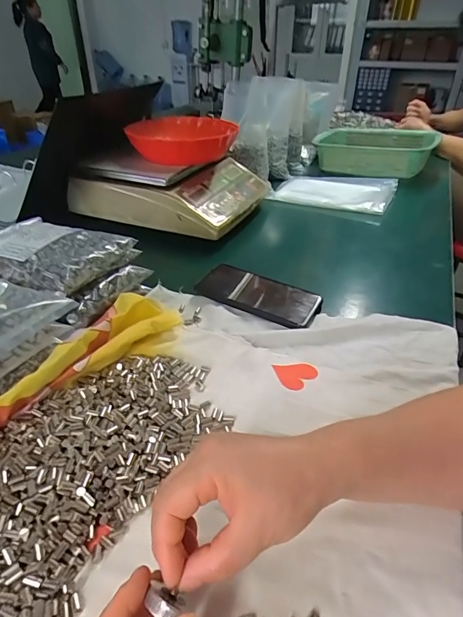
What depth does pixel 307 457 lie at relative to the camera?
0.752 feet

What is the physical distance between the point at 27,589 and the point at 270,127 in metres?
0.97

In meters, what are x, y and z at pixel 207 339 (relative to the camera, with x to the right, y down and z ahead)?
(-0.028, 0.035, 0.444)

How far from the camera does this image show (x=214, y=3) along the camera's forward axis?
46.10 inches

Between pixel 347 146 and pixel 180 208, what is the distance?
569 millimetres

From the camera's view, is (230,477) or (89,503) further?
(89,503)

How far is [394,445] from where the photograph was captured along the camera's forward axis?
0.26 m

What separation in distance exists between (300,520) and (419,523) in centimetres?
12.8

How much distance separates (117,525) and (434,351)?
14.58 inches

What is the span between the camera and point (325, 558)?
0.875ft

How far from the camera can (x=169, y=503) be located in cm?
20.9

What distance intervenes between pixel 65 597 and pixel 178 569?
0.322ft

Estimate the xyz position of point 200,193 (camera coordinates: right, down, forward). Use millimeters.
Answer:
(-57, -208, 702)

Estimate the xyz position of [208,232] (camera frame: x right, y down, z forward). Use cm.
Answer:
(-3.8, -12.7, 64.4)

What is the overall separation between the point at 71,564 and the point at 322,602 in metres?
0.17

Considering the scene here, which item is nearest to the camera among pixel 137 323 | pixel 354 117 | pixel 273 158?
pixel 137 323

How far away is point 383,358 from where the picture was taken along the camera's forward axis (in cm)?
42.7

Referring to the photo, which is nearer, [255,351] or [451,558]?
[451,558]

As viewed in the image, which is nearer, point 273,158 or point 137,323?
point 137,323

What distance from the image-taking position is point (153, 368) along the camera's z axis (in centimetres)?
40.7

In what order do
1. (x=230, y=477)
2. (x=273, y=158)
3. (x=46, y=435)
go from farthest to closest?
(x=273, y=158) > (x=46, y=435) > (x=230, y=477)

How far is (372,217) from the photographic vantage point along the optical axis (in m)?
0.78

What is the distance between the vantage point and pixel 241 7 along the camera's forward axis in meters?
1.27
